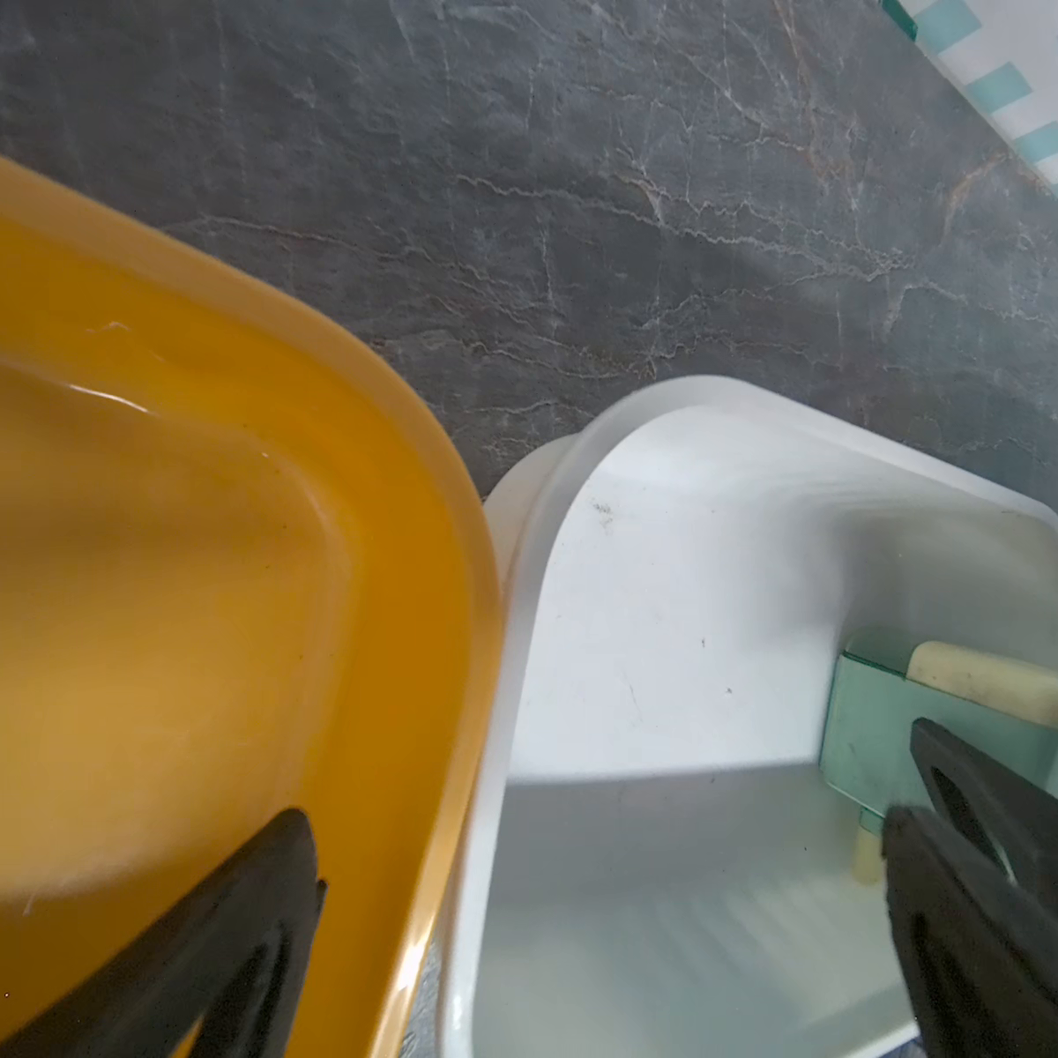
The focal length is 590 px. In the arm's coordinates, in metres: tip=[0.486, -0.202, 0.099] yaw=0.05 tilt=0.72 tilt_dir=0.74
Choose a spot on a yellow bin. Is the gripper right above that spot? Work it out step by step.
Yellow bin: pixel (118, 582)
Where the gripper would land: (431, 706)
Gap right in the image ≈ -0.065 m
Gap up in the image ≈ 0.037 m
Image right, in the arm's axes = (cos(yaw), sin(yaw)) = (cos(0.05), sin(0.05)) = (0.999, 0.050)
Image up, in the arm's axes = (-sin(yaw), cos(yaw)) = (-0.050, 0.999)
Move = gap right × image right + gap up × image up = -0.065 × (0.999, 0.050) + 0.037 × (-0.050, 0.999) = (-0.067, 0.034) m
Target = tip + move = (0.486, -0.202) + (-0.067, 0.034) = (0.419, -0.168) m
Length of the move = √((-0.067)² + 0.034²) = 0.075 m
Lined up (within 0.02 m)? 0.075 ≥ 0.02, so no
